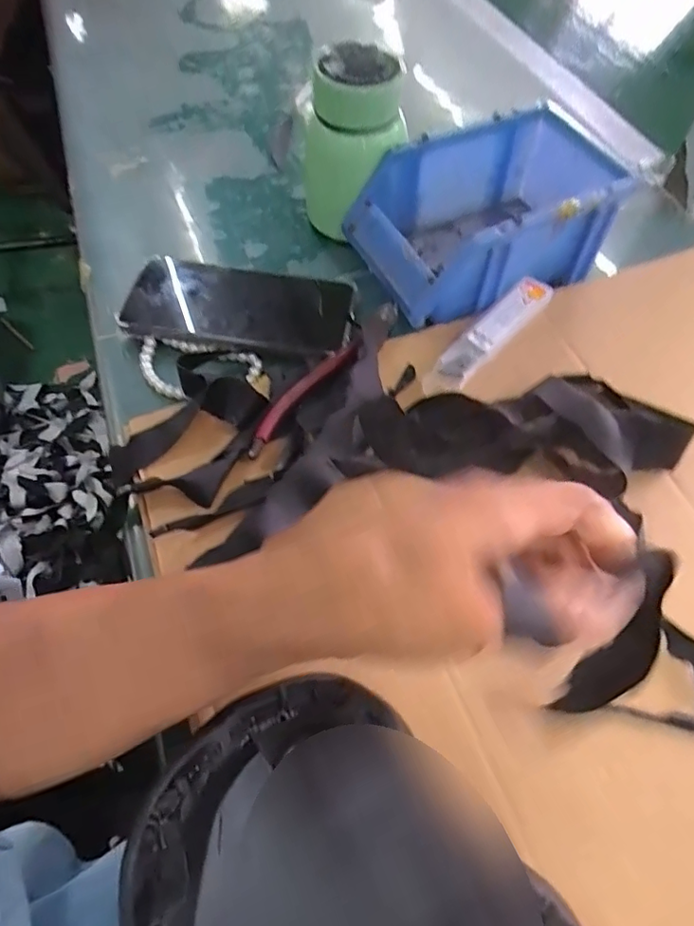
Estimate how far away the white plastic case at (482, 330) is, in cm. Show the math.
Edges: (426, 394), (542, 283)
Real span ~ 11.0 cm
Apparent span = sqrt((542 - 426)**2 + (394 - 283)**2) = 161 px
Focal length ~ 540 px
Distance from the camera = focal length * real span / apparent span = 540 * 11.0 / 161 = 36.9 cm
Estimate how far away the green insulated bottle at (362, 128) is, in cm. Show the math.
Edges: (361, 43), (340, 242)
Real span ~ 15.3 cm
Apparent span = sqrt((361 - 340)**2 + (242 - 43)**2) = 200 px
Distance from the camera = focal length * real span / apparent span = 540 * 15.3 / 200 = 41.3 cm
